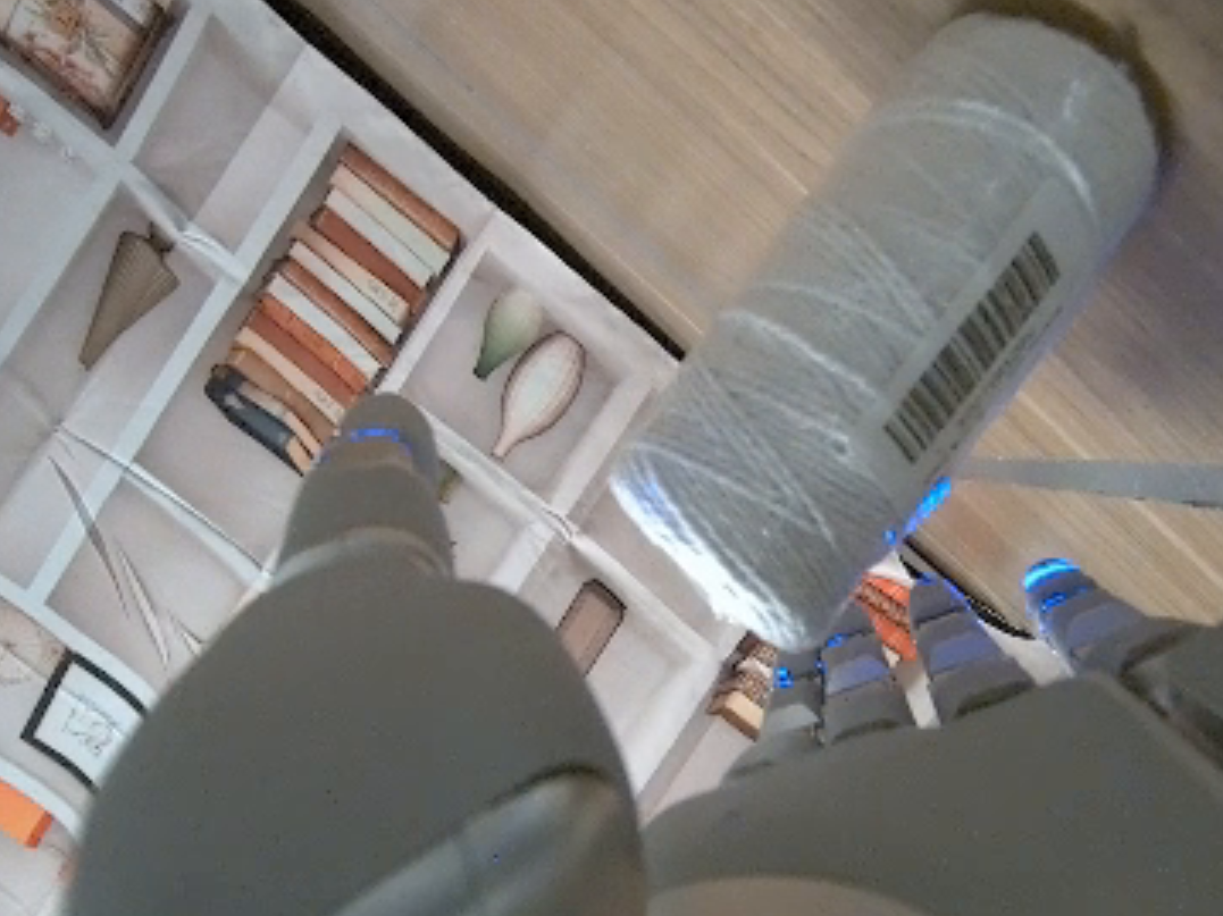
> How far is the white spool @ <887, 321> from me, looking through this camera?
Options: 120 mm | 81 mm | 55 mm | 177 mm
120 mm
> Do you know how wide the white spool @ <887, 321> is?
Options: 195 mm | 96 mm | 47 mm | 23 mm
47 mm
